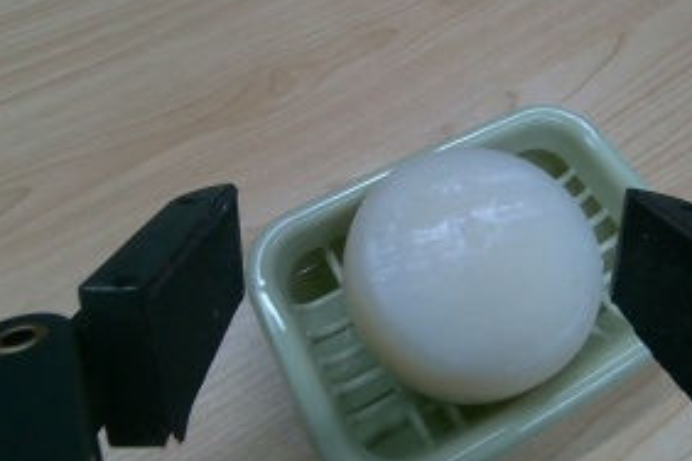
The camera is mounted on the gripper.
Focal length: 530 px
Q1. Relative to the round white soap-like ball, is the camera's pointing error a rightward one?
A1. no

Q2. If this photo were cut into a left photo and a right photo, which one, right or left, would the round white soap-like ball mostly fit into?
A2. right

